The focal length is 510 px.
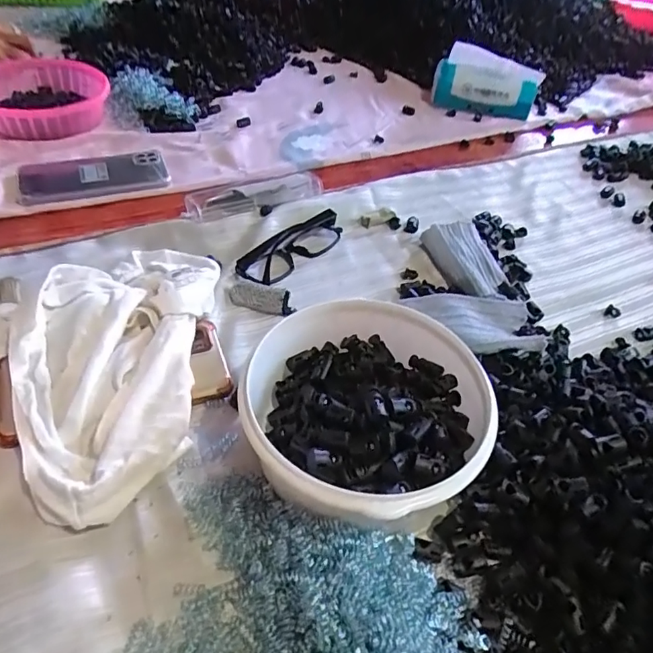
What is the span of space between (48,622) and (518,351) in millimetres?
372

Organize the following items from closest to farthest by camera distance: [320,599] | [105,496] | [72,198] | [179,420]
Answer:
[320,599], [105,496], [179,420], [72,198]

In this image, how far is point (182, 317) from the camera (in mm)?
405

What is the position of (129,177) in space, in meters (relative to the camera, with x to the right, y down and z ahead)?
(-0.263, -0.200, 0.681)

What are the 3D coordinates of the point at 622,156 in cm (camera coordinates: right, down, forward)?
(43.0, -24.6, 73.9)

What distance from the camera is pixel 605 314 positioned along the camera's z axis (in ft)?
1.66

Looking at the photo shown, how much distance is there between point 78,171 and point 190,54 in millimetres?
531

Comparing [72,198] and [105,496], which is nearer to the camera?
[105,496]

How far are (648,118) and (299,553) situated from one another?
97.4cm

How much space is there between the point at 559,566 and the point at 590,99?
35.47 inches

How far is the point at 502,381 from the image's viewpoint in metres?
0.40

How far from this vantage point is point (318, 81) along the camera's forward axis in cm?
101.7

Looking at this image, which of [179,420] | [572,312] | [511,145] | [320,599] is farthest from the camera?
[511,145]

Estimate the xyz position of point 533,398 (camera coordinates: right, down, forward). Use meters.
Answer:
(0.157, 0.054, 0.385)

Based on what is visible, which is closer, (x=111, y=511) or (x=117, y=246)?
(x=111, y=511)

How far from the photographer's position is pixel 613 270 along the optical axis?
0.56m

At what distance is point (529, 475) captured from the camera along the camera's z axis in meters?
0.34

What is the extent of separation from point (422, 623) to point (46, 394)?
0.29m

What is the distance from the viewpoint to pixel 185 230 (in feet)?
1.86

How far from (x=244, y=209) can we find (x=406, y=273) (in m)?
0.20

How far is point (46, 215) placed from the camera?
0.64 metres

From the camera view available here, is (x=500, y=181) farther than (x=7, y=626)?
Yes

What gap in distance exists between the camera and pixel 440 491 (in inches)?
11.08
